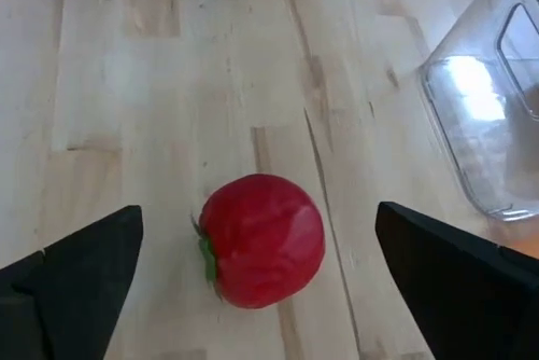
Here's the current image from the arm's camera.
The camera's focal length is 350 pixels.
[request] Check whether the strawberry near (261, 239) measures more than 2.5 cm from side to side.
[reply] Yes.
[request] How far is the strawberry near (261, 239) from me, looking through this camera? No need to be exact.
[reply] 16 cm.
